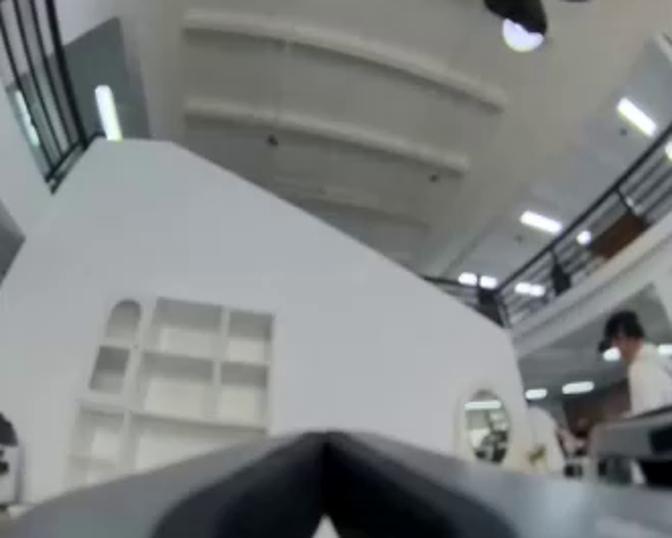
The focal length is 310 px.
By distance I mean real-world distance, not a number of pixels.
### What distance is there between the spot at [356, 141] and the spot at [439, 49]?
2.12 m

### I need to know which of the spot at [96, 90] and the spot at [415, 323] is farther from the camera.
The spot at [96, 90]

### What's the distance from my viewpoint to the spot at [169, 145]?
2.59 m

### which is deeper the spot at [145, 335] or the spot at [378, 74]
The spot at [378, 74]

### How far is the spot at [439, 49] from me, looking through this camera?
4.34 m

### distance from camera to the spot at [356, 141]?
5.39 m

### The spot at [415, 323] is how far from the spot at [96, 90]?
4.87 m

